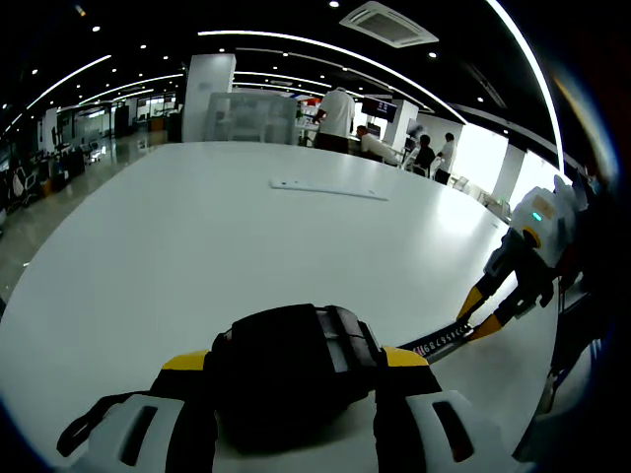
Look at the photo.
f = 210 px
Prompt: What is the true 3D distance from point (129,231) to point (402,328)? Answer in cm.
Response: roughly 36.2 centimeters

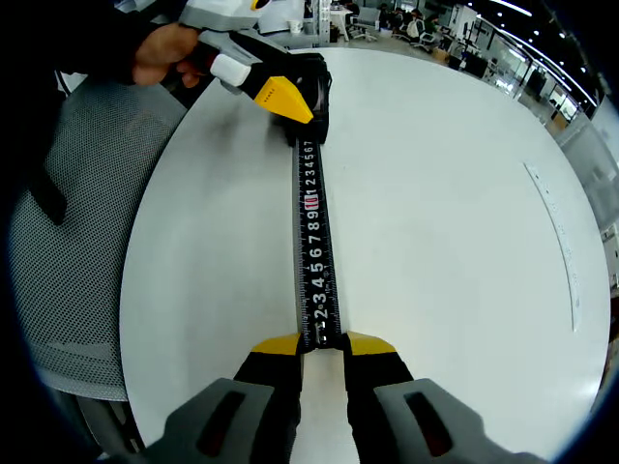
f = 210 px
Prompt: What is the true 3D distance from point (399,340) to point (324,173)? Answer in cm.
Response: roughly 15.1 centimeters

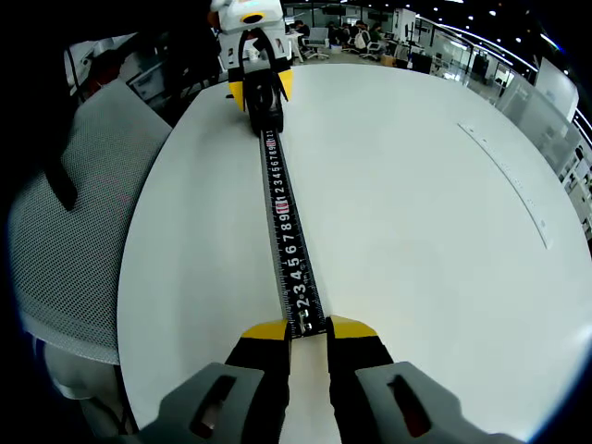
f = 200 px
Prompt: What is the true 3D distance from point (356,141) to point (300,382)? Answer in cm.
Response: roughly 25.8 centimeters

